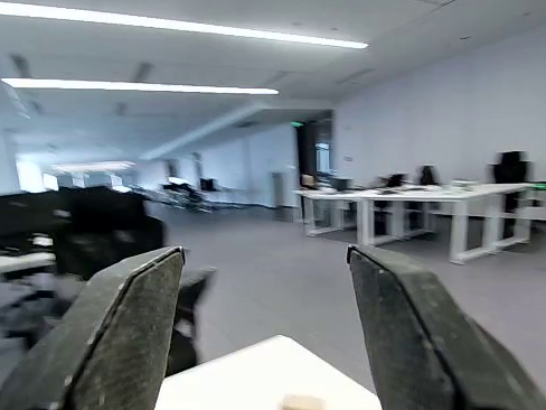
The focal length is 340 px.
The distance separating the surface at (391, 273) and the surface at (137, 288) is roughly 55 mm.
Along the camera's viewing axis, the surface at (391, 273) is 73 mm out.
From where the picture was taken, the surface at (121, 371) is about 62 mm away.
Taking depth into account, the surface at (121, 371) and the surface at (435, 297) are 62 mm apart.
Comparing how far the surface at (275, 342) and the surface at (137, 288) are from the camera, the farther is the surface at (275, 342).
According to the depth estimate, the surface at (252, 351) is 767 mm from the camera.
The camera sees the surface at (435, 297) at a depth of 65 mm.
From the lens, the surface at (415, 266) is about 75 mm away.
